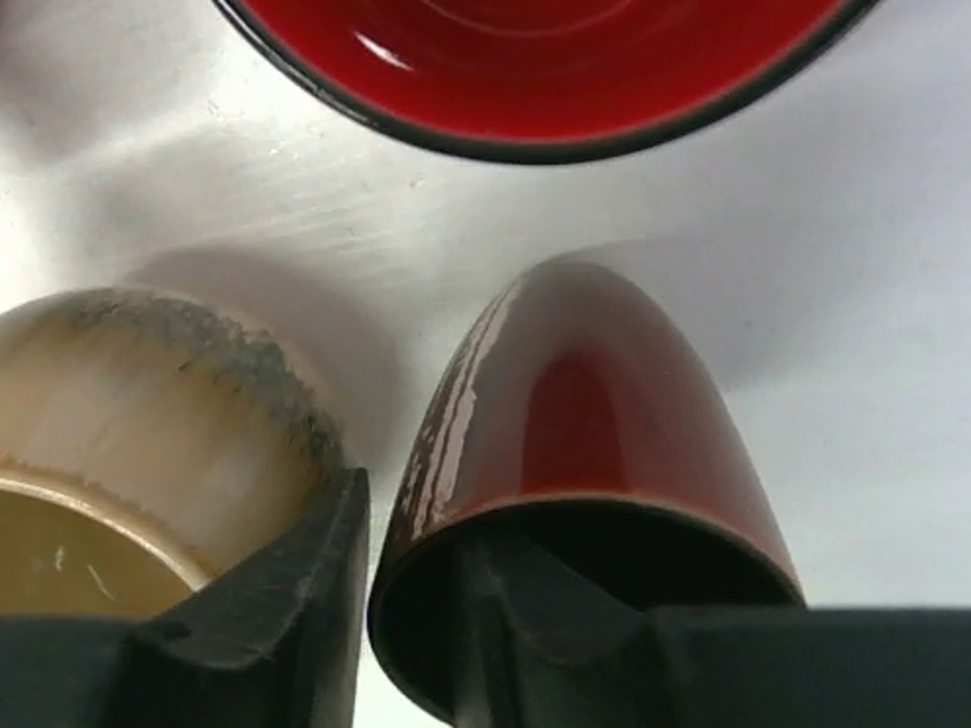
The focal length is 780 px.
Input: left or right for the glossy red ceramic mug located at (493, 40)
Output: Right
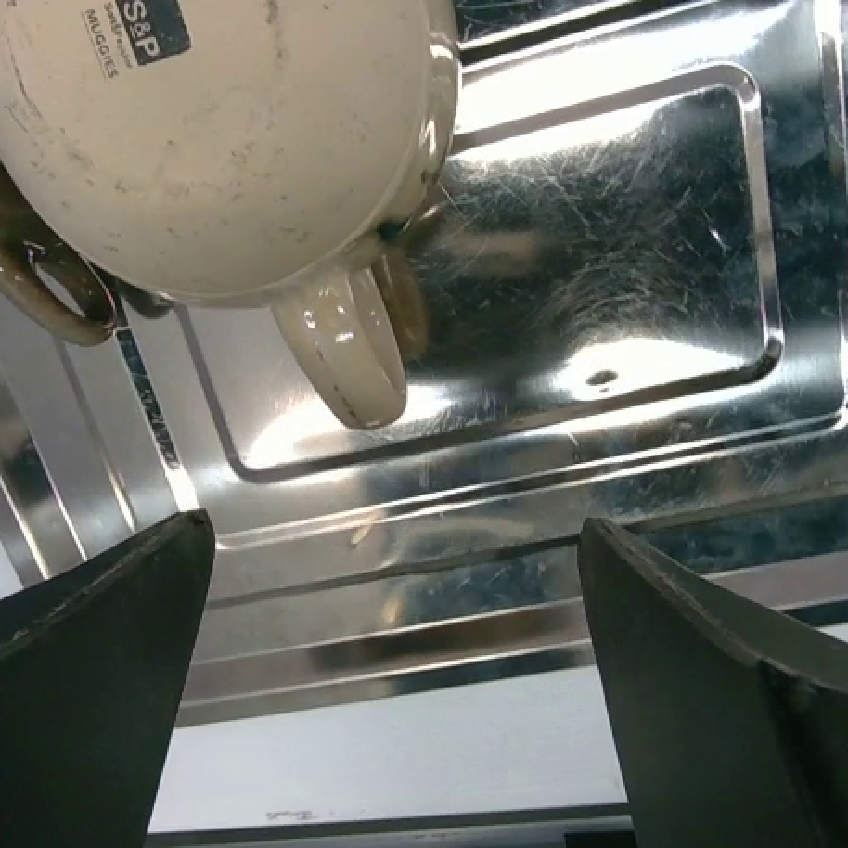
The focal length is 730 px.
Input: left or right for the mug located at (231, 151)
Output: Left
